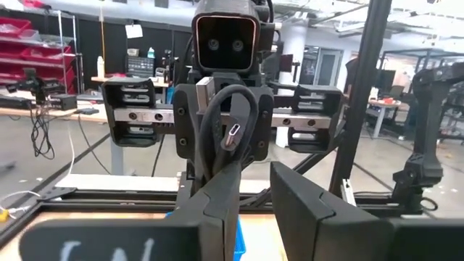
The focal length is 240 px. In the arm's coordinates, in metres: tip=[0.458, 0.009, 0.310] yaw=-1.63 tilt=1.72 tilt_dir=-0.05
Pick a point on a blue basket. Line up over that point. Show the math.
Blue basket: at (241, 249)
Where the gripper would land: below the picture
Offset right in the picture ≈ 0.027 m
Offset up in the picture ≈ 0.275 m
Picture right, in the arm's axes = (cos(yaw), sin(yaw)) = (cos(-1.63), sin(-1.63)) = (-0.059, -0.998)
Picture up, in the arm's axes = (-sin(yaw), cos(yaw)) = (0.998, -0.059)
Move = offset right × picture right + offset up × picture up = 0.027 × (-0.059, -0.998) + 0.275 × (0.998, -0.059) = (0.273, -0.043) m
Target = tip + move = (0.458, 0.009) + (0.273, -0.043) = (0.731, -0.034) m
Distance to move = √(0.273² + (-0.043)²) = 0.276 m
Lined up before moving (within 0.02 m)? 0.276 ≥ 0.02, so no
